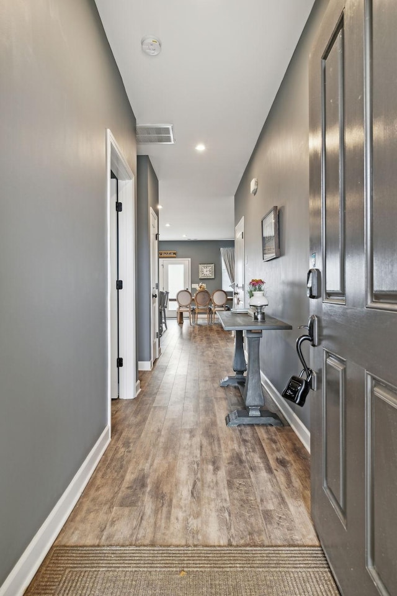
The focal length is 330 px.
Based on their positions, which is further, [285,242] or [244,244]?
[244,244]

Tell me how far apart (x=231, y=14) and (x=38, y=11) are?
1.35 m

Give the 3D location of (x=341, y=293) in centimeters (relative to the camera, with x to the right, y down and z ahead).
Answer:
(46, -2, 108)

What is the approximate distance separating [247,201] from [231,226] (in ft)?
15.2

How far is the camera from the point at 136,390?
331cm

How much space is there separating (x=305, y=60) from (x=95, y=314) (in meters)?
2.16

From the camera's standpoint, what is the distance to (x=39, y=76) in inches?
49.9

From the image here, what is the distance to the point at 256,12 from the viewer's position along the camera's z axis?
6.81 ft

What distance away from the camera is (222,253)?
11484 millimetres

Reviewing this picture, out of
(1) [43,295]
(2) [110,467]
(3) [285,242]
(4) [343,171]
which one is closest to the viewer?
(4) [343,171]

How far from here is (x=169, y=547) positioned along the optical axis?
4.29 ft

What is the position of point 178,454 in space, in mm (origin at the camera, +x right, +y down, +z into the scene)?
(-122, 972, 2072)

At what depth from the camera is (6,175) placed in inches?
41.3

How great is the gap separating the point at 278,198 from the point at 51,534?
2.81 m

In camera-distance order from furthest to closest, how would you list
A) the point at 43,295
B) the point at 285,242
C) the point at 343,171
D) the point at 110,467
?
1. the point at 285,242
2. the point at 110,467
3. the point at 43,295
4. the point at 343,171

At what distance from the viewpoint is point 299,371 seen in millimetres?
2365

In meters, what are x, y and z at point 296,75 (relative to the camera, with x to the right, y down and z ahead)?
(0.71, -1.62, 2.43)

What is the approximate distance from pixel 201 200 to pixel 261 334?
4638mm

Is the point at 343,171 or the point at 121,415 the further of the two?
the point at 121,415

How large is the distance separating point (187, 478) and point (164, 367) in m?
2.66

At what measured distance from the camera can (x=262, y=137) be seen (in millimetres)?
3684

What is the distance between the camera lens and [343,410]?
3.47 ft
